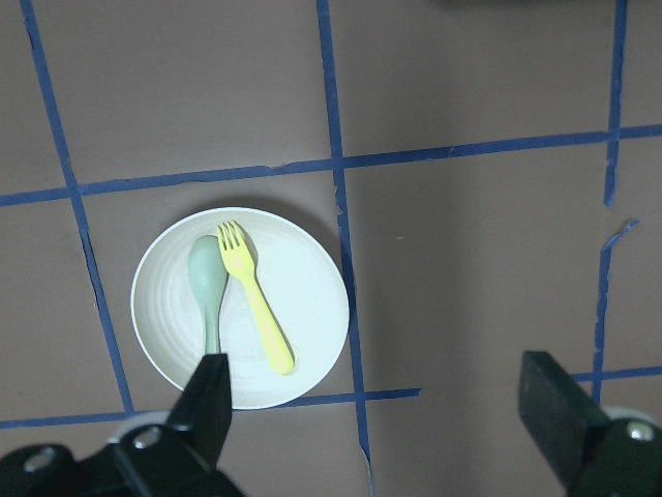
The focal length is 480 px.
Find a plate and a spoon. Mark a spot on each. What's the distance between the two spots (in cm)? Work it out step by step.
Plate: pixel (311, 300), depth ≈ 46.3 cm
Spoon: pixel (206, 286), depth ≈ 43.9 cm
Difference across the image ≈ 9.6 cm
Depth difference = 46.3 - 43.9 = 2.4 cm
Distance = √(difference across the image² + depth difference²) = √(9.6² + 2.4²) = 9.9 cm
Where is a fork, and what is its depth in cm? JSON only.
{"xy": [256, 300], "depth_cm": 45.0}
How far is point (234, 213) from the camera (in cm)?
42.9
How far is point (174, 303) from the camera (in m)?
0.465
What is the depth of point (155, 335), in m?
0.458
